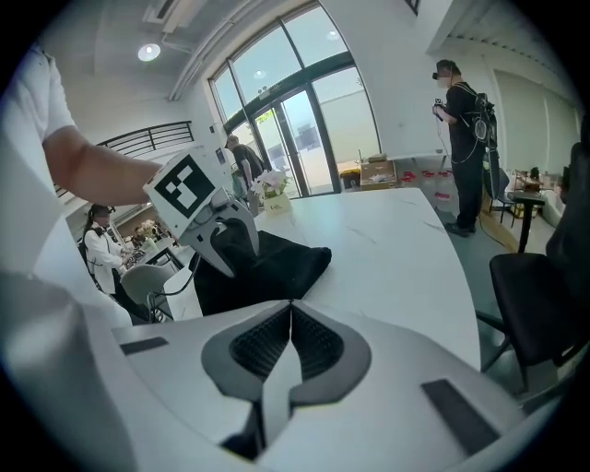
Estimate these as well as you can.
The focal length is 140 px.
- the spot at pixel (x=364, y=267) camera range: 21 centimetres
- farther from camera (the spot at pixel (x=379, y=197) vs the spot at pixel (x=302, y=159)): the spot at pixel (x=302, y=159)
- the spot at pixel (x=206, y=210)-the spot at pixel (x=350, y=163) closer to camera: the spot at pixel (x=206, y=210)
